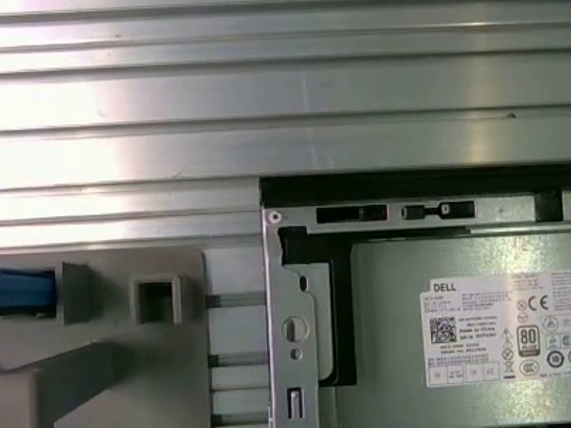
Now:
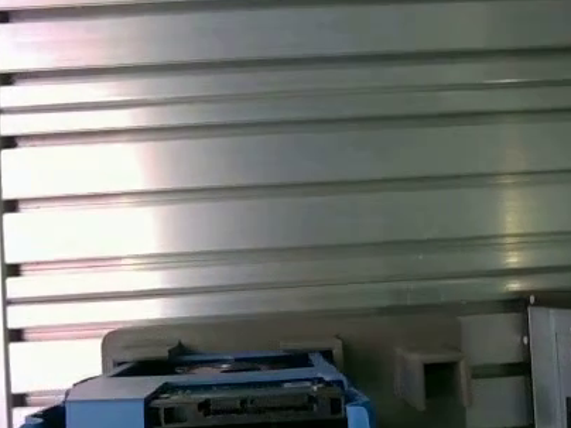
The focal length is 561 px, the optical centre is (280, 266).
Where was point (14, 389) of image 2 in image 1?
out of view
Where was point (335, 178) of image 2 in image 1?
[91, 121]
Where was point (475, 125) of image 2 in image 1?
[223, 72]
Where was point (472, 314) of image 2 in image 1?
[217, 247]
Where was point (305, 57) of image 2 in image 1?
[66, 10]
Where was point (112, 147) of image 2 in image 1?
out of view
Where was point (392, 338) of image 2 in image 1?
[137, 267]
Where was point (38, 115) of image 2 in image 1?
out of view
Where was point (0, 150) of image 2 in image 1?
out of view
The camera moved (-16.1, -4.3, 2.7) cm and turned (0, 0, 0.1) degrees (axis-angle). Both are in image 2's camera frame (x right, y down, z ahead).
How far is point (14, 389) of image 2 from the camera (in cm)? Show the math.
Match in image 1: out of view, so can't triangulate
Depth ~ 33.9 cm
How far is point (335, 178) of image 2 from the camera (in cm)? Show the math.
Match in image 1: (91, 121)
Lens distortion: small
With the camera's turn undone = (91, 121) rotated by (0, 0, -0.1) degrees = (91, 121)
Parallax in x = 91 - 335 = -244 px
Pixels from centre = 91 - 280 = -189 px
Depth = (focal length * move right - pixels from centre * move ahead) / parallax = (561 * (-16.1) - (-189) * 2.7) / (-244) = (-9032.1 - (-510.3)) / (-244) = -8521.8 / (-244) = 34.9 cm
